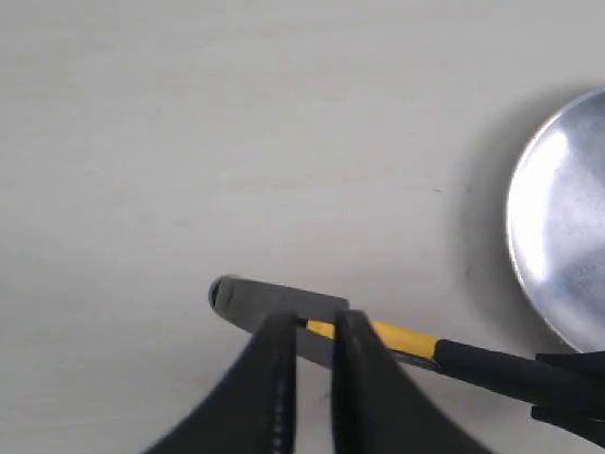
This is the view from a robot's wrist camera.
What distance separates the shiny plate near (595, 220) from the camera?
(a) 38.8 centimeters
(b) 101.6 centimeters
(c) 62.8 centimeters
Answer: a
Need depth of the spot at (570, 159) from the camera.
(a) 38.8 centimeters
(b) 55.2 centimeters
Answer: a
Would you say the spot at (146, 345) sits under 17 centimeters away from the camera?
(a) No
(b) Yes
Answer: a
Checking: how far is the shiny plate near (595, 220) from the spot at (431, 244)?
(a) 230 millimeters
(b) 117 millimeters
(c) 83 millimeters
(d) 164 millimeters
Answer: b
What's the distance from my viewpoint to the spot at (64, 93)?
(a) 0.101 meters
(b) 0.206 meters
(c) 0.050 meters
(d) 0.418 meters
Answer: d
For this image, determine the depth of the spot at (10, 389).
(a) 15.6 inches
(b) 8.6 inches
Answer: a
